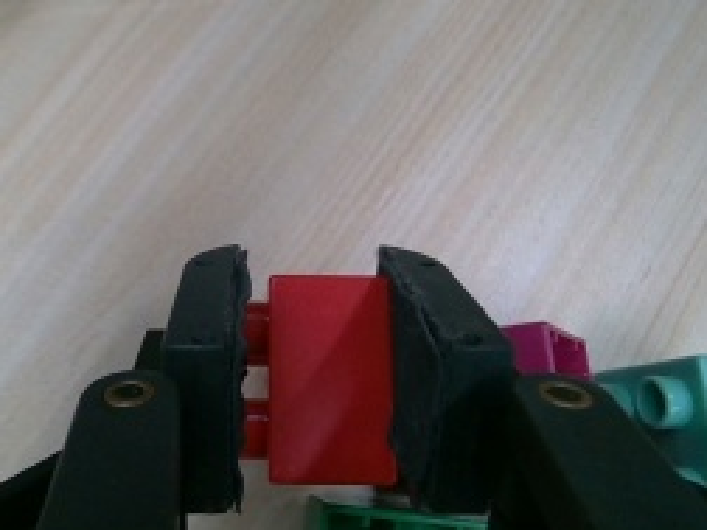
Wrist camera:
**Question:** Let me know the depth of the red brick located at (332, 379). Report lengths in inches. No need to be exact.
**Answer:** 3 inches.

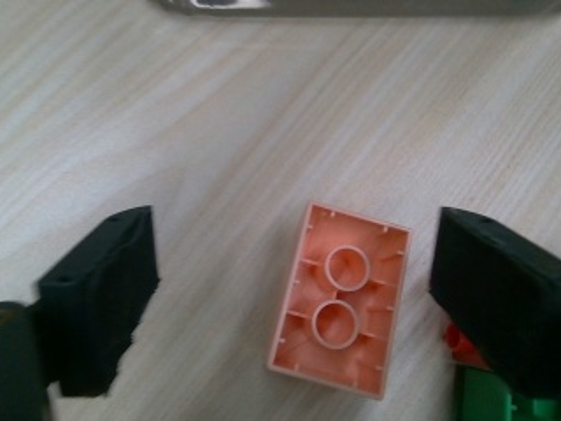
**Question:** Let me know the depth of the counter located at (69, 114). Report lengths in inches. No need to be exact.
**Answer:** 5 inches.

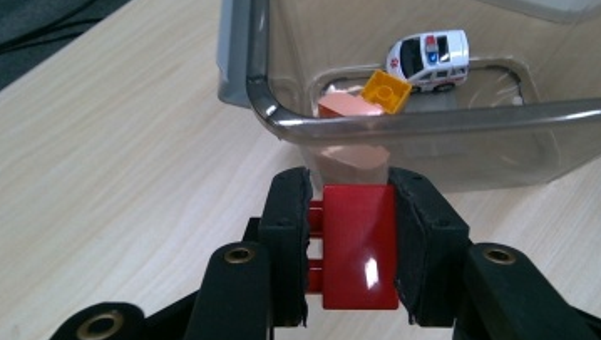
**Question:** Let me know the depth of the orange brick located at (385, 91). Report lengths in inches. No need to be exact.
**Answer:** 11 inches.

